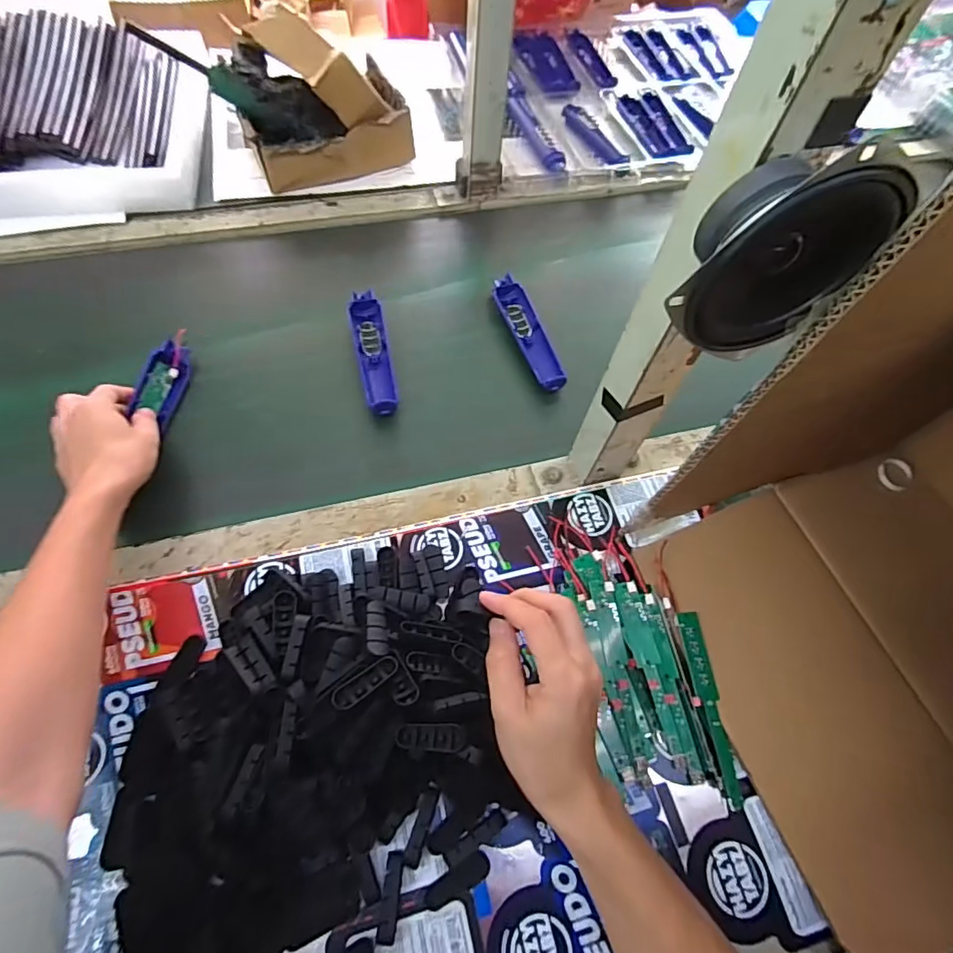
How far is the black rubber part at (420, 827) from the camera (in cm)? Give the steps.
Edge pixels: (433, 787), (409, 868)
Actual span ≈ 5.9 cm
Span in the image = √((433 - 409)² + (868 - 787)²) = 84 px
Focal length ≈ 530 px
Depth = focal length × actual span / span in the image = 530 × 5.9 / 84 = 37.2 cm
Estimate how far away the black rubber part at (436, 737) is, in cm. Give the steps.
Edge pixels: (397, 739), (466, 739)
Actual span ≈ 4.8 cm
Span in the image = 466 - 397 = 69 px
Depth = focal length × actual span / span in the image = 530 × 4.8 / 69 = 36.9 cm
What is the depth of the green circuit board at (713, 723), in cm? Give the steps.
Edge pixels: (684, 612), (735, 811)
Actual span ≈ 16.3 cm
Span in the image = √((735 - 684)² + (811 - 612)²) = 205 px
Depth = focal length × actual span / span in the image = 530 × 16.3 / 205 = 42.1 cm
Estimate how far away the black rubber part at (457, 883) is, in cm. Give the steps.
Edge pixels: (430, 908), (486, 855)
Actual span ≈ 5.2 cm
Span in the image = √((486 - 430)² + (908 - 855)²) = 77 px
Depth = focal length × actual span / span in the image = 530 × 5.2 / 77 = 35.8 cm
